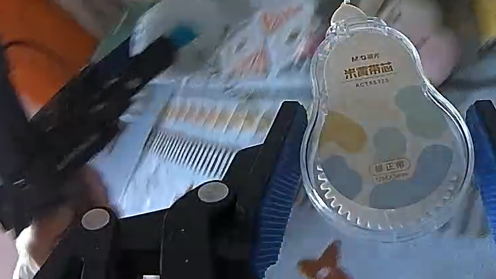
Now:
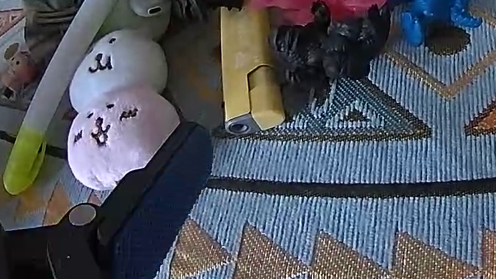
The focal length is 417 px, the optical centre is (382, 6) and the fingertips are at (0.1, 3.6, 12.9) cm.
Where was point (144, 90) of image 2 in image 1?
[428, 29]
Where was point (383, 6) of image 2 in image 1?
out of view
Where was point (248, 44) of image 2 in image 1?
out of view
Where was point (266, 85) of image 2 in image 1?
out of view
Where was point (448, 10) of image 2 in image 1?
out of view
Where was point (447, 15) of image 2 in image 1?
out of view
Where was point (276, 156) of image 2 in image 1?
out of view
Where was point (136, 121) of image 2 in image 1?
[426, 49]
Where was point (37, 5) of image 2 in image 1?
out of view
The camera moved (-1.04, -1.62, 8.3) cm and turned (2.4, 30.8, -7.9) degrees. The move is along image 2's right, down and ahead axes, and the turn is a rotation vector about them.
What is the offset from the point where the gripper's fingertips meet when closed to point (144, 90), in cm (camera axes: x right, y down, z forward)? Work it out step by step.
In image 1: (428, 29)
Lens distortion: too large to triangulate
Estimated depth ≈ 15.3 cm
Right of the camera ≈ -10.1 cm
Down from the camera ≈ 3.5 cm
From the fingertips = (right, down, depth) - fingertips = (-10.1, 3.5, 15.3) - (0.1, 3.6, 12.9) = (-10.2, -0.1, 2.4) cm
Between the fingers? no
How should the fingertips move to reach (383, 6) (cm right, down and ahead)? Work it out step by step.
In image 1: out of view, so can't triangulate
Estimated depth ≈ 17.3 cm
Right of the camera = (x - centre x) × depth / focal length = (383 - 382) × 17.3 / 417 = 0.0 cm
Down from the camera = (y - centre y) × depth / focal length = (6 - 6) × 17.3 / 417 = 0.0 cm
From the fingertips = (right, down, depth) - fingertips = (0.0, 0.0, 17.3) - (0.1, 3.6, 12.9) = (-0.1, -3.6, 4.4) cm
Between the fingers? no
